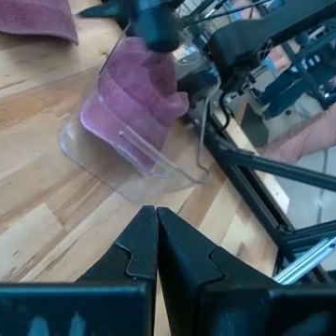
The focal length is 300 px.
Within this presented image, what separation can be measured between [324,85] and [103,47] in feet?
4.751

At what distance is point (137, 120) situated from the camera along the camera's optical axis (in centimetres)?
37.1

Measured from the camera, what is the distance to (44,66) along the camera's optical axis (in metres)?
0.391

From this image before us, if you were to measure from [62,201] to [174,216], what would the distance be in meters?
0.263

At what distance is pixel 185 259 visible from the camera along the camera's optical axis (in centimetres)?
7.0

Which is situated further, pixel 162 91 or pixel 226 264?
pixel 162 91

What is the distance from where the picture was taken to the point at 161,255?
0.294ft

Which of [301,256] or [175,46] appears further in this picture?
[301,256]

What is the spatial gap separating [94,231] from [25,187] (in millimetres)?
93

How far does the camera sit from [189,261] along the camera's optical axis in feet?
0.226

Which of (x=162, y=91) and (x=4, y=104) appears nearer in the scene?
(x=4, y=104)

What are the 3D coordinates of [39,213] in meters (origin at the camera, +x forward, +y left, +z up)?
(0.305, 0.135, -0.048)

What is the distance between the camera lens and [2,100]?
32.5 cm

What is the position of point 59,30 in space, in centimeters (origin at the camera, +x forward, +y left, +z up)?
(38.6, 14.4, 18.3)

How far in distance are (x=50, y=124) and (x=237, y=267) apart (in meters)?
0.343

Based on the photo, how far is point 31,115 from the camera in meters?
0.346

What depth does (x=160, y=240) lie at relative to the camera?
8.7 cm
